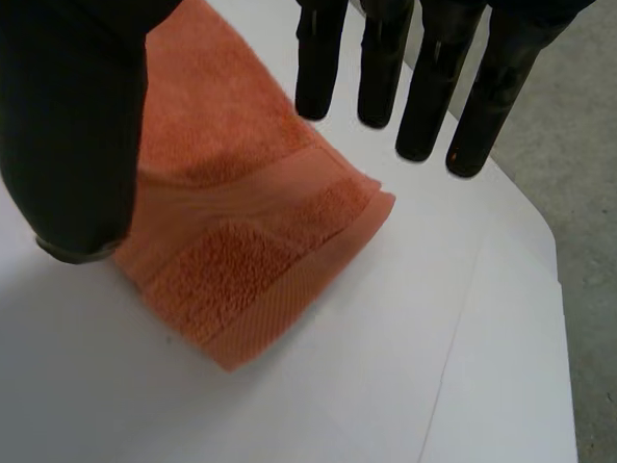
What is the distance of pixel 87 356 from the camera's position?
0.134m

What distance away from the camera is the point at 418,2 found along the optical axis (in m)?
0.570

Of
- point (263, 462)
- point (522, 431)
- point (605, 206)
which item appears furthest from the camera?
point (605, 206)

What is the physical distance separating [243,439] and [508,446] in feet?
0.587

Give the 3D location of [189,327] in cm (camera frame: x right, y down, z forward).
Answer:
(-4.6, 3.7, 16.0)

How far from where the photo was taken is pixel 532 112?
0.567 meters

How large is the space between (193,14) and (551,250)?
51.8 centimetres

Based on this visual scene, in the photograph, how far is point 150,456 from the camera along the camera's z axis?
0.129m

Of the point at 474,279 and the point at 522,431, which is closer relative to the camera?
the point at 522,431

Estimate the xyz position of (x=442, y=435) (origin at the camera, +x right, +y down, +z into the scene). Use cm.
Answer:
(7.0, 10.7, 21.4)

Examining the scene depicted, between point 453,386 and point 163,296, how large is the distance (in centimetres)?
17.7

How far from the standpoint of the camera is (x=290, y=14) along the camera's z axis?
0.415 m

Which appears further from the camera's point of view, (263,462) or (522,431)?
(522,431)

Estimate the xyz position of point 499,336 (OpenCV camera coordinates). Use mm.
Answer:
(146, 80, 311)

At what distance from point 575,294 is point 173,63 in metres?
0.676

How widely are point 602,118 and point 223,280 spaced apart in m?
0.581

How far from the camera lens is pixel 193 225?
18.2cm

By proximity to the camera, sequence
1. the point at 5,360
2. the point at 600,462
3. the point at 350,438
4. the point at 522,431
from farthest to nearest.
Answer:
the point at 600,462
the point at 522,431
the point at 350,438
the point at 5,360

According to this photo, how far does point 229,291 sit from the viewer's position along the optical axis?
0.175 meters

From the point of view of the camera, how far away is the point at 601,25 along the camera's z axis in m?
0.494

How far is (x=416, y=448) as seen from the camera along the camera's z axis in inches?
7.79

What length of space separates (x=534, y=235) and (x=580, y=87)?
8.07 inches

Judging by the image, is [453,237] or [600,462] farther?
[600,462]
